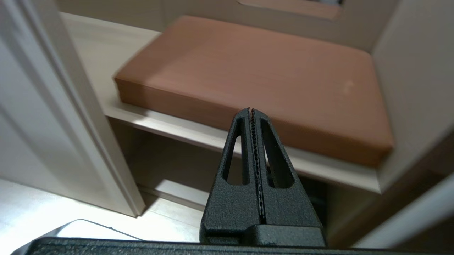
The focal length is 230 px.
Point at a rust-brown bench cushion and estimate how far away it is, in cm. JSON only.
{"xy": [255, 74], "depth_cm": 58.6}
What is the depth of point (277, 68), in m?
0.61
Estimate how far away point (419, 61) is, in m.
0.46
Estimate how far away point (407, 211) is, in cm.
42.2
